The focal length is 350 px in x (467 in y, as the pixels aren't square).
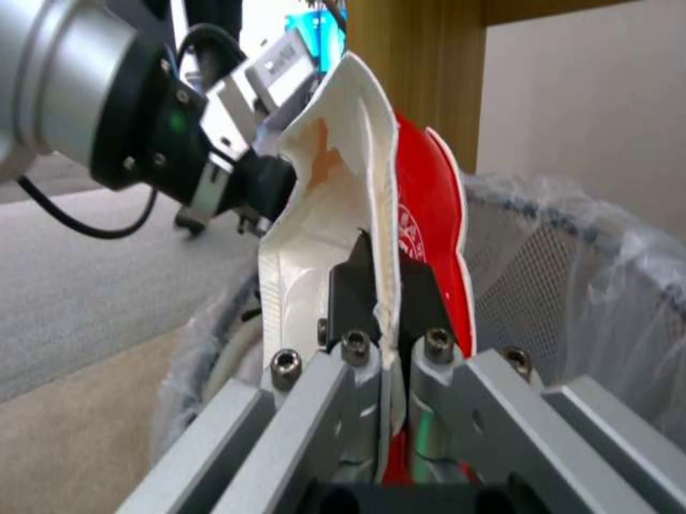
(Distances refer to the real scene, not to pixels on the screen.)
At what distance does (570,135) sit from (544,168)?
0.08 m

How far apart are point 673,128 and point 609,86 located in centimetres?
13.4

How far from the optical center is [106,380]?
767 millimetres

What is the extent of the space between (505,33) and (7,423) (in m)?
1.29

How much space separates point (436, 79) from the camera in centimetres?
58.8

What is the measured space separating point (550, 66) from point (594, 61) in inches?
3.55

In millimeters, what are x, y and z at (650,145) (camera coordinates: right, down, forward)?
(650, -176, 723)

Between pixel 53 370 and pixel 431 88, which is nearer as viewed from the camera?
pixel 431 88

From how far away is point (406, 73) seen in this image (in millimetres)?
536

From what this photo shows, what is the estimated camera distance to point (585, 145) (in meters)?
0.81

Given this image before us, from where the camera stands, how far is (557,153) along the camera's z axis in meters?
0.85

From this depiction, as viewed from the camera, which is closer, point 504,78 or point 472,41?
point 472,41

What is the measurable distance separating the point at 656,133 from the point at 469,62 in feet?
1.41

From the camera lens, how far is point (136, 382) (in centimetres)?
76.5

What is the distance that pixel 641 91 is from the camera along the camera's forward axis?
2.355 feet

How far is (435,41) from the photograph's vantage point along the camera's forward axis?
573 mm

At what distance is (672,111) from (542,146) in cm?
24.1

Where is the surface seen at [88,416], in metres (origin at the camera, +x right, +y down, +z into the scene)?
(-0.513, 0.242, 0.685)

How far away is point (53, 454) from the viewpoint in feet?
2.01

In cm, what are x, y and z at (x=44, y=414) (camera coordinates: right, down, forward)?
(-60.7, 24.1, 69.0)
